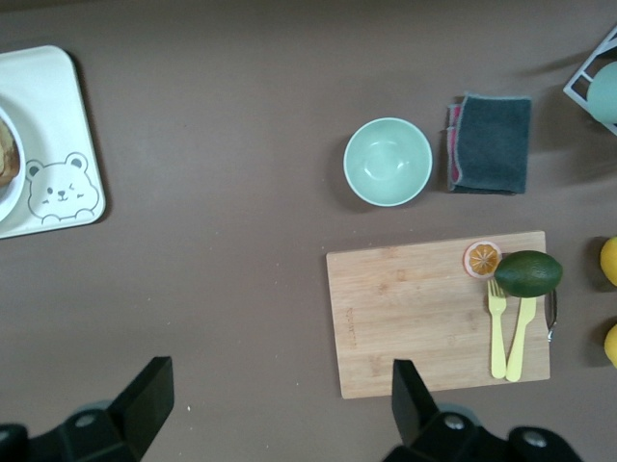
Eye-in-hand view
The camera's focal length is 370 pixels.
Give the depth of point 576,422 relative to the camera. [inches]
Approx. 23.6 in.
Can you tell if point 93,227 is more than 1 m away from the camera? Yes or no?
No.
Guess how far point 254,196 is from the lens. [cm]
Approx. 57.6 cm.
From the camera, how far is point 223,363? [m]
Approx. 0.610 m.
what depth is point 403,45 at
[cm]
Approx. 54.3 cm.
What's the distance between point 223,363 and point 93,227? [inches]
Approx. 11.9 in.
